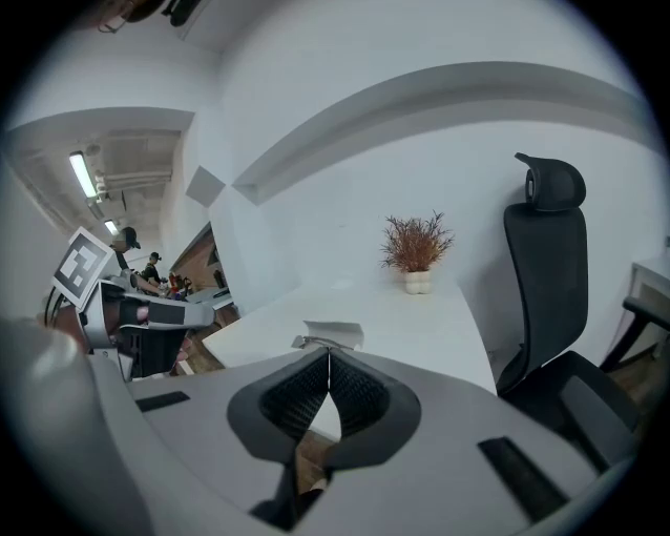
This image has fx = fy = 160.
Where along the depth axis is the spot at pixel <321, 277>, counting from the camera? Answer: 85.3 centimetres
how far past the spot at pixel <287, 314> is the spot at pixel <223, 288>, depth-wise Answer: 88.0 centimetres
Of the spot at pixel <411, 245> and the spot at pixel <237, 288>, which is a longer way from the camera? Answer: The spot at pixel <237, 288>
What is the direct line distance between the spot at pixel <287, 314> and the spot at pixel <223, 288>? Answer: 132.6 centimetres
Estimate the real-world distance between the spot at pixel <321, 277> and the spot at pixel <305, 179>. Answer: 52.3 centimetres
Along the viewing direction, how far away is the spot at pixel <305, 179>? Answer: 73.4 centimetres
How far does the camera sit from the spot at pixel <308, 339>? Answer: 35.8 centimetres
What distance separates the spot at pixel <308, 339> from the spot at pixel <237, 288>? Answer: 90.4 centimetres
